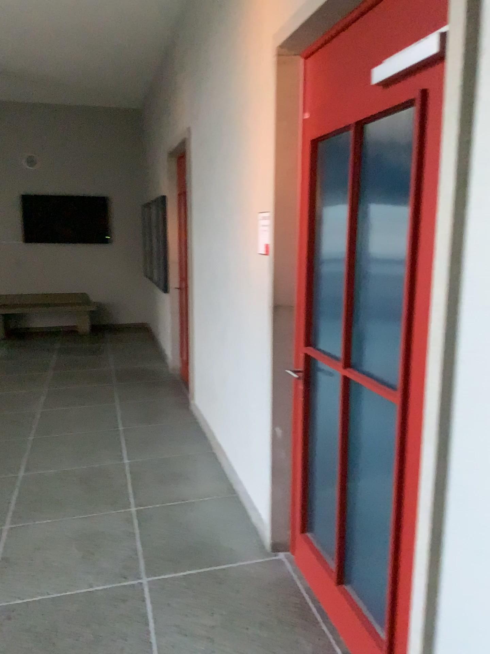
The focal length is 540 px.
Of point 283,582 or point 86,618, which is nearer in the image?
point 86,618

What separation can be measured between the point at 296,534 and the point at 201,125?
314cm

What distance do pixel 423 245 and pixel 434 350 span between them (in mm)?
304

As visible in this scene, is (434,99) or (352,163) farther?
(352,163)

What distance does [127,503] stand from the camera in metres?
3.21

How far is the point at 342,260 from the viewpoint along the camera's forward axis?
239cm

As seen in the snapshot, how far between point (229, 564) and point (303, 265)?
148cm

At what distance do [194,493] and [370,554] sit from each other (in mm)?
1333

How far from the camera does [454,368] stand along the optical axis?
129 centimetres

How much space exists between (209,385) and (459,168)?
132 inches

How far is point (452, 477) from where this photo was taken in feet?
4.38

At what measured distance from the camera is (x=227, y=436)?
375 cm

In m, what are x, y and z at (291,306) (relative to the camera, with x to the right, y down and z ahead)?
(0.22, -0.06, 2.52)

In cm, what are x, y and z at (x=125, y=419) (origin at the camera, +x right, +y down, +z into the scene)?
(-101, 85, 462)

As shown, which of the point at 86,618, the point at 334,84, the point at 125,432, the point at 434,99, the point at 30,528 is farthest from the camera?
the point at 125,432

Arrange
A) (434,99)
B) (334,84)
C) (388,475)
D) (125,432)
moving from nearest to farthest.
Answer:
(434,99)
(388,475)
(334,84)
(125,432)

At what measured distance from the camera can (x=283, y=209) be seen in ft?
8.43

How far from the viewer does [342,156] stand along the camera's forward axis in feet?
7.91

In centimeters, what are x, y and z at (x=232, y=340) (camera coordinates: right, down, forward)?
(-8, 13, 357)

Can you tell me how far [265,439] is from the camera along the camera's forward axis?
2936mm

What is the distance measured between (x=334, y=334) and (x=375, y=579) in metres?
1.10

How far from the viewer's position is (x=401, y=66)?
5.19 feet

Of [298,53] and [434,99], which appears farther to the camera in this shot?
[298,53]
